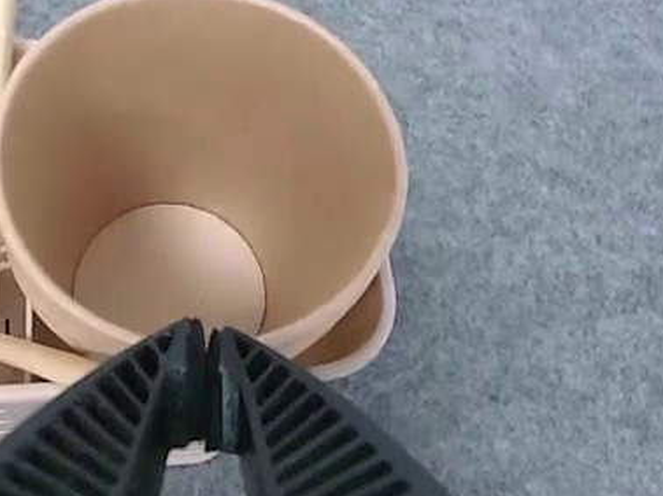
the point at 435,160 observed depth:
38.1 centimetres.
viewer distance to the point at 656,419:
36.6 centimetres.
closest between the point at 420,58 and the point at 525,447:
The point at 525,447.
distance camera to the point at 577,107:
41.7 centimetres.
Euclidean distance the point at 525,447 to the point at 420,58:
18.8 centimetres.
